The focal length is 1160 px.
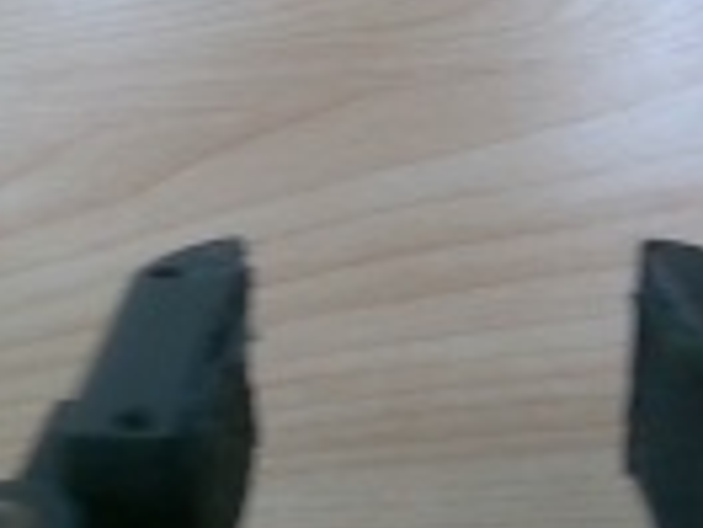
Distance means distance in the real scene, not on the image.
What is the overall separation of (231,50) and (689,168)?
100mm

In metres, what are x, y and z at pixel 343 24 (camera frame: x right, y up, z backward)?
(-0.002, 0.049, -0.235)

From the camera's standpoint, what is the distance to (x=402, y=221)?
0.189 metres

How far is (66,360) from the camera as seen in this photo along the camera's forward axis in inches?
7.14

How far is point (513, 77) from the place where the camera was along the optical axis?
0.210 m

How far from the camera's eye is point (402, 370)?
0.546 feet

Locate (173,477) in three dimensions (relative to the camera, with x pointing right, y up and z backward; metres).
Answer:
(-0.011, -0.013, -0.073)

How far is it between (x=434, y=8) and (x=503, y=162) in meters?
0.052

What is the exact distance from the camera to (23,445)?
17.0 cm

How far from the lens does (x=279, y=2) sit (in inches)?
9.72

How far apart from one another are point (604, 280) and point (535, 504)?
40 mm

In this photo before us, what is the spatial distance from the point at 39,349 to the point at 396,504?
0.224ft

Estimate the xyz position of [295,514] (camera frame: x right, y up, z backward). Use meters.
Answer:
(-0.007, -0.033, -0.152)

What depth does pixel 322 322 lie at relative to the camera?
0.579 ft

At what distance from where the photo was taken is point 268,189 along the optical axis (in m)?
0.202

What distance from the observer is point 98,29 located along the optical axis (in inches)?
10.10

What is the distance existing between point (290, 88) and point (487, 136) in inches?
1.71
